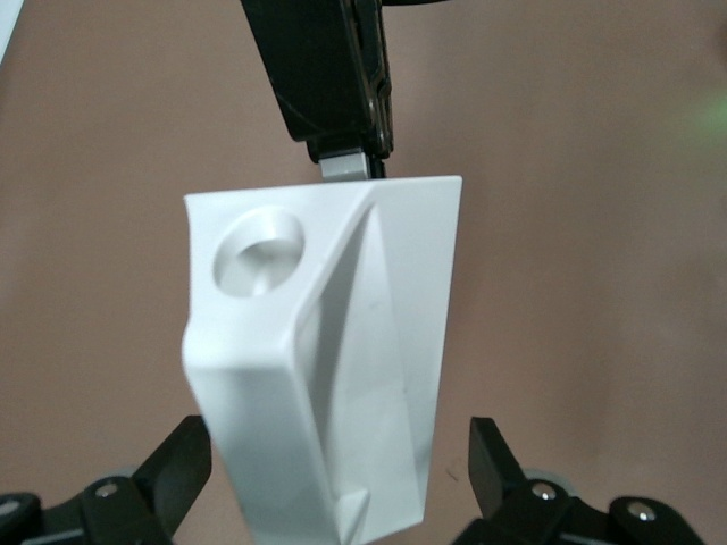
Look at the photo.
**Under 200 mm from the camera, the surface at (684, 142)? Return a boolean.**
false

**How far is the surface at (139, 60) from where the picture was taken? No need to be exact.**
562 mm

**Distance of the surface at (521, 227) from camera < 1000 mm? Return a boolean.**
true

**What's the distance to the surface at (131, 417) from the camera position? No need to be exact.**
519 mm

**So how far is the surface at (684, 142) from the surface at (44, 369)? No need to be exact.**
856 mm

**Range to the surface at (673, 492)? No need to be exact.**
531 mm

